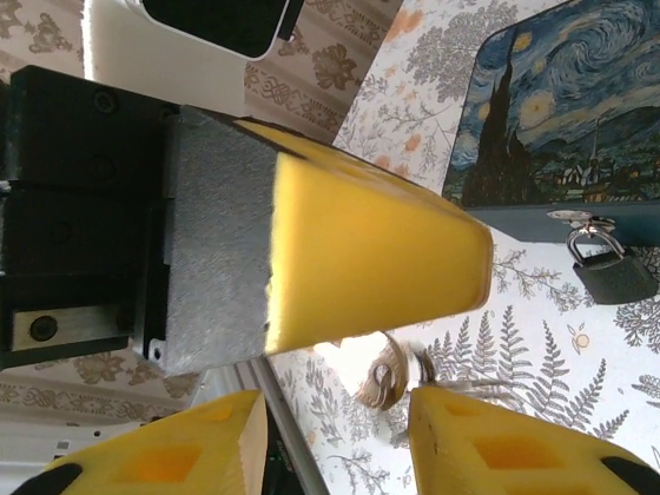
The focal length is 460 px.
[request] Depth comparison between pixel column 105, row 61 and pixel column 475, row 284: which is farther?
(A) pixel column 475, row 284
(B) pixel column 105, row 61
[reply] (B)
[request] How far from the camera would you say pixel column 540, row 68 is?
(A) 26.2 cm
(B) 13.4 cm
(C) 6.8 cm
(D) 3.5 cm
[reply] (A)
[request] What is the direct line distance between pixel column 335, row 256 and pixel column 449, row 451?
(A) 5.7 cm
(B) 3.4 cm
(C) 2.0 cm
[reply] (B)
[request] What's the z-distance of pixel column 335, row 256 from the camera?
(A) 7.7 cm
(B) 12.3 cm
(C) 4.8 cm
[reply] (A)
